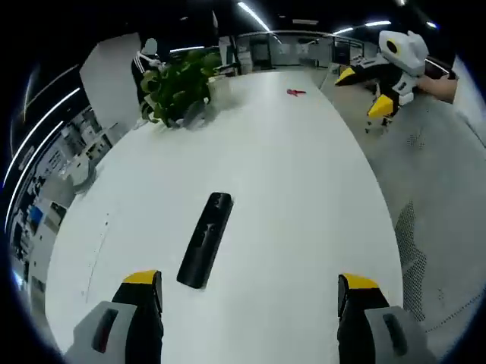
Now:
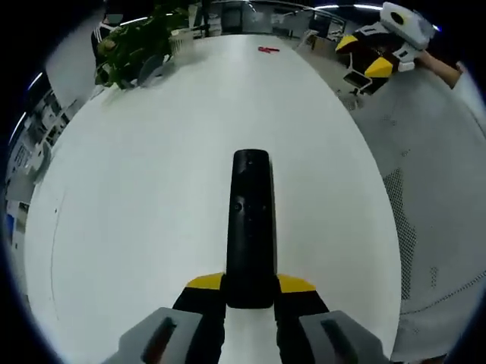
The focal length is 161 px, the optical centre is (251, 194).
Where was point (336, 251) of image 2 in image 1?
[340, 271]
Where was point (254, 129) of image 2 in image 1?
[283, 176]
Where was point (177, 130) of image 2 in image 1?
[222, 174]
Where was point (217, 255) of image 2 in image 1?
[249, 269]
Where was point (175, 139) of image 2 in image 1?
[220, 181]
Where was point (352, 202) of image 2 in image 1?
[358, 233]
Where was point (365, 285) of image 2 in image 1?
hidden
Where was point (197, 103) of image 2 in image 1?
[237, 151]
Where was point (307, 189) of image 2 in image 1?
[321, 224]
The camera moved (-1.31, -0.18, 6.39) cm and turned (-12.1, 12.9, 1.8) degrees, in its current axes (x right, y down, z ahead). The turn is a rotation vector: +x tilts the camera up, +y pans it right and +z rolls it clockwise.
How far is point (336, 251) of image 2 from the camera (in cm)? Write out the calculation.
Match in image 1: (340, 271)
Lens distortion: too large to triangulate
Depth ≈ 14.3 cm
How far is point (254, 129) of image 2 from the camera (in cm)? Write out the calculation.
Match in image 1: (283, 176)
Lens distortion: too large to triangulate
Depth ≈ 21.3 cm
